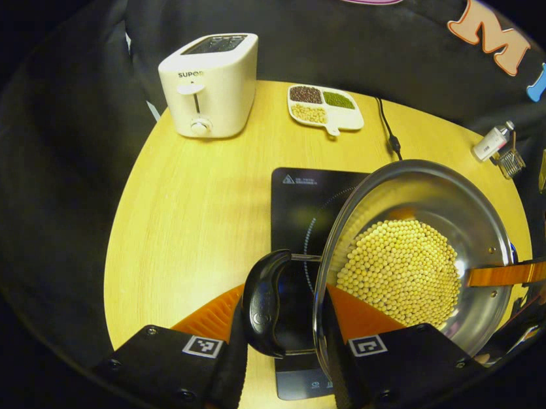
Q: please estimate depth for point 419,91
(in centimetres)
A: 37.9
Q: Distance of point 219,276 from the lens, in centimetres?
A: 23.8
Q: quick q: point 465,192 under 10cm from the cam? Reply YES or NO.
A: NO
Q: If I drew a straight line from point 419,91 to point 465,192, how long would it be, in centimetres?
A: 43.9
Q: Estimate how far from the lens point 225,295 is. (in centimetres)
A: 12.4
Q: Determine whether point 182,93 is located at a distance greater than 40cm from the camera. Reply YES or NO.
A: NO
